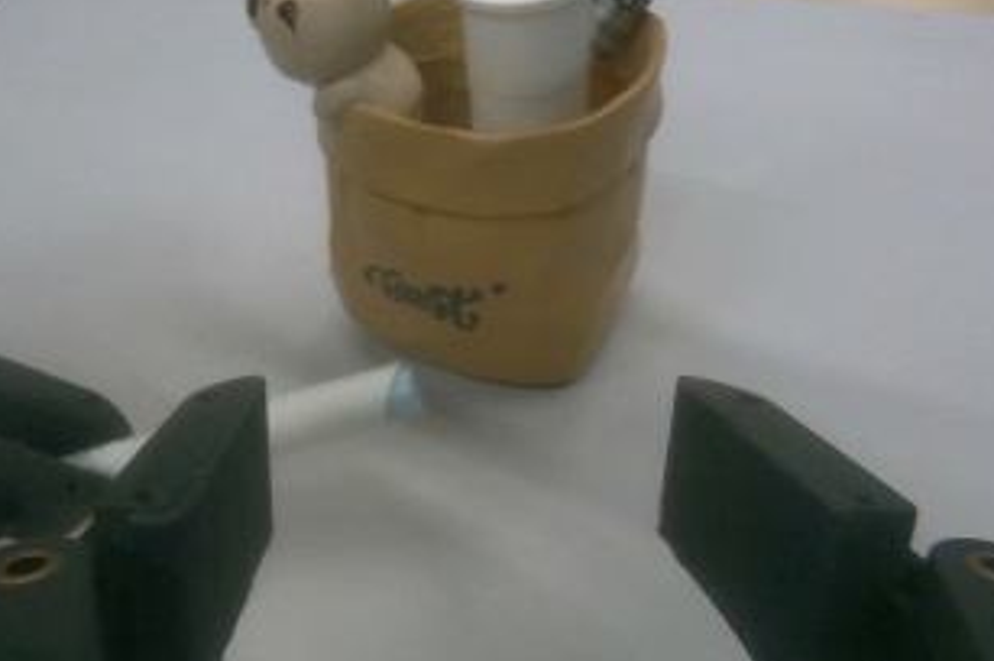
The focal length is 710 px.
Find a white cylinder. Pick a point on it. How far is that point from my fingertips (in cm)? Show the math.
Where the fingertips would meet: pixel (462, 430), depth: about 11.2 cm
White cylinder: pixel (519, 43), depth: about 12.6 cm
Forward = object depth - fingertip depth = 12.6 - 11.2 = 1.4 cm
Right of the fingertips: about 1.2 cm
Down from the fingertips: about -6.9 cm
Distance = sqrt(forward^2 + right^2 + down^2) = sqrt(1.4^2 + 1.2^2 + (-6.9)^2) = 7.1 cm
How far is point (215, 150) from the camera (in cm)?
29.8
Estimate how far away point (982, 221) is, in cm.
20.8
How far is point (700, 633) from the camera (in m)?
0.143
